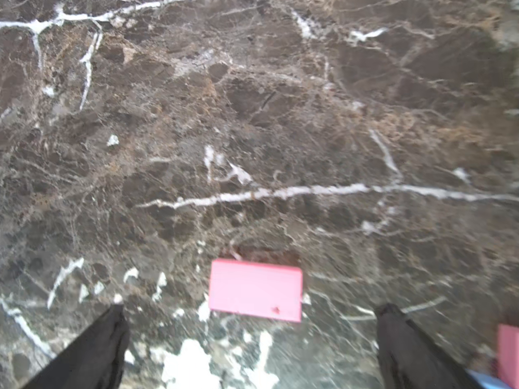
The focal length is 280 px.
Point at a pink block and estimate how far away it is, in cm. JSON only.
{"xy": [256, 296], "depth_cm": 17.9}
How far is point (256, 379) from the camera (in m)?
0.182
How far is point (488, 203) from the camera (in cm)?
18.5
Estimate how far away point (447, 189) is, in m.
0.190
